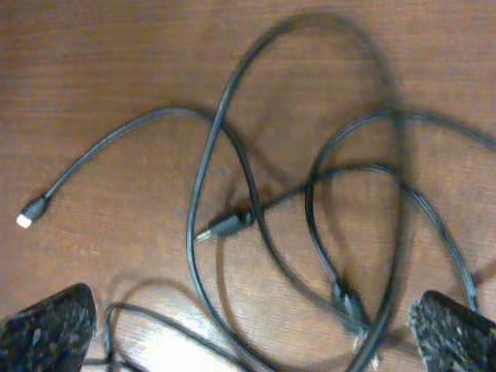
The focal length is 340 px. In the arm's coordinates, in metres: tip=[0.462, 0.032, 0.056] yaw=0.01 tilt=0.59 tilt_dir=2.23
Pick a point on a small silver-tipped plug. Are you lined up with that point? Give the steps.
Small silver-tipped plug: pixel (30, 218)
Where the gripper would land: (312, 262)
Gap right in the image: about -0.185 m
Gap up in the image: about 0.012 m
Image right, in the arm's axes = (cos(yaw), sin(yaw)) = (cos(0.01), sin(0.01)) = (1.000, 0.010)
Image up, in the arm's axes = (-sin(yaw), cos(yaw)) = (-0.010, 1.000)
Move = gap right * image right + gap up * image up = -0.185 * (1.000, 0.010) + 0.012 * (-0.010, 1.000) = (-0.185, 0.010) m
Target = tip + move = (0.462, 0.032) + (-0.185, 0.010) = (0.277, 0.042) m
Distance to move = sqrt((-0.185)^2 + 0.010^2) = 0.185 m
Lined up (within 0.02 m)? 0.185 >= 0.02, so no
